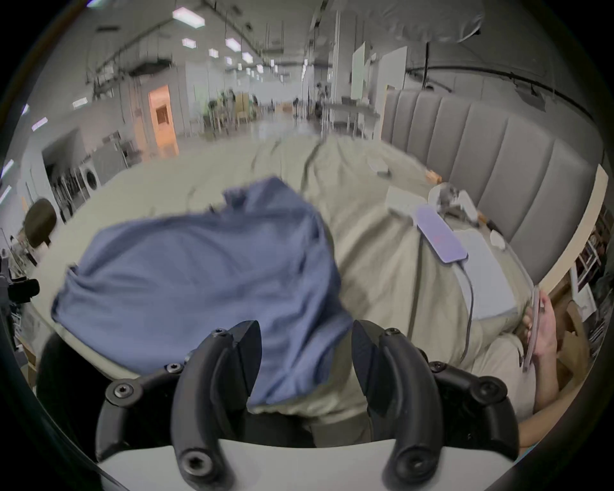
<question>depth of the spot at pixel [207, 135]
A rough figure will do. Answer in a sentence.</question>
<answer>In camera coordinates, the spot at pixel [207, 135] has a depth of 175 inches.</answer>
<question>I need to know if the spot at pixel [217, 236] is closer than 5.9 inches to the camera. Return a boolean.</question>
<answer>False</answer>
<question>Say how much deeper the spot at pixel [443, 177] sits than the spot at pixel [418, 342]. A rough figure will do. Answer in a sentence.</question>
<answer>Measured from the camera, the spot at pixel [443, 177] sits behind the spot at pixel [418, 342] by 14 inches.</answer>
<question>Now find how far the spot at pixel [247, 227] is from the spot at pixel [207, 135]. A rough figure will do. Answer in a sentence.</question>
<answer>The straight-line distance between the spot at pixel [207, 135] and the spot at pixel [247, 227] is 243 inches.</answer>
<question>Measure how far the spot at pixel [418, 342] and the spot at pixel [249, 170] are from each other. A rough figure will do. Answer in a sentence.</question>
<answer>The estimated distance from the spot at pixel [249, 170] to the spot at pixel [418, 342] is 23 inches.</answer>
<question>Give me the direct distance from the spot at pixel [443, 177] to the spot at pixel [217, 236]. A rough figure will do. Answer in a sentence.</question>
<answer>Between the spot at pixel [443, 177] and the spot at pixel [217, 236], the distance is 30 inches.</answer>
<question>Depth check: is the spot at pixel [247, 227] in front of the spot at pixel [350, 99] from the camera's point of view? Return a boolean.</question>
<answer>True</answer>
